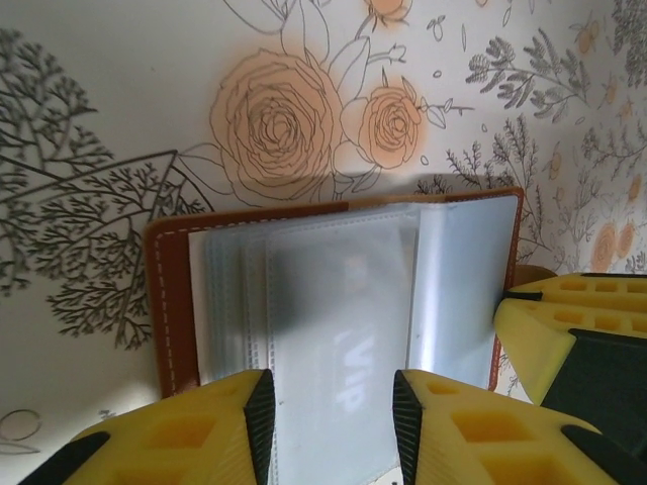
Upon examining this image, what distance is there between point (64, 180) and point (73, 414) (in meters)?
0.053

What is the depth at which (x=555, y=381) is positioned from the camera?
145 mm

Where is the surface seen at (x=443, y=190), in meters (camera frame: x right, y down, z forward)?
(0.045, -0.020, 0.152)

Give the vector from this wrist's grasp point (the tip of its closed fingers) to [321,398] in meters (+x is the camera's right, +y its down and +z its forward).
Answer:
(-0.003, 0.013, 0.025)

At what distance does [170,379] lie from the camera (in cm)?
9.8

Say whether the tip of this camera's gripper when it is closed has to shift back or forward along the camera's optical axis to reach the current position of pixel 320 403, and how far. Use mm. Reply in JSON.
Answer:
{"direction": "forward", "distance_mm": 25}

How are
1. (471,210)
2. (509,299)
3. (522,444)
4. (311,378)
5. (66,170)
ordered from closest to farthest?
(522,444) < (66,170) < (311,378) < (471,210) < (509,299)

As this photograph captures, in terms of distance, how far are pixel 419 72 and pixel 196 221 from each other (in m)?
0.089

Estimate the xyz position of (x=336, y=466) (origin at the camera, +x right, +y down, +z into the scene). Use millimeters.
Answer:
(3, 75, 132)

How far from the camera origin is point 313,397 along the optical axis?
11.6 cm

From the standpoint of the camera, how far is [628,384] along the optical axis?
130mm

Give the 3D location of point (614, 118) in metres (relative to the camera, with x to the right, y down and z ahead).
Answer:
(0.173, -0.075, 0.235)

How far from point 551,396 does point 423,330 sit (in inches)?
2.22

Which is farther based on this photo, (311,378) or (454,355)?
(454,355)

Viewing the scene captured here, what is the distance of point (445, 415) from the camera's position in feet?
0.223

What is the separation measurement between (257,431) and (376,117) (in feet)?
0.313

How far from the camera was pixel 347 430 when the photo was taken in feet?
0.424

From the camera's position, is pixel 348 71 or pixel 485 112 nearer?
pixel 348 71

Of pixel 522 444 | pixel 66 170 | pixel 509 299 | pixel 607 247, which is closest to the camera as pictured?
pixel 522 444

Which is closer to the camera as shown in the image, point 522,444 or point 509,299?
point 522,444

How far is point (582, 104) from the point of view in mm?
207

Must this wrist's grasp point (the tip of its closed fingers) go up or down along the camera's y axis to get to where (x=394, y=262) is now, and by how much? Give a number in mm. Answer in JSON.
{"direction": "up", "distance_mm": 28}

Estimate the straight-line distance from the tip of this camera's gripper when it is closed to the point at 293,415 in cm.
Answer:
2.8

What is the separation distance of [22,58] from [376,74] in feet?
0.291

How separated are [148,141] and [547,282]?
6.94 inches

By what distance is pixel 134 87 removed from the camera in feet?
0.274

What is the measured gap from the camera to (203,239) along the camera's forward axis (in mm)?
94
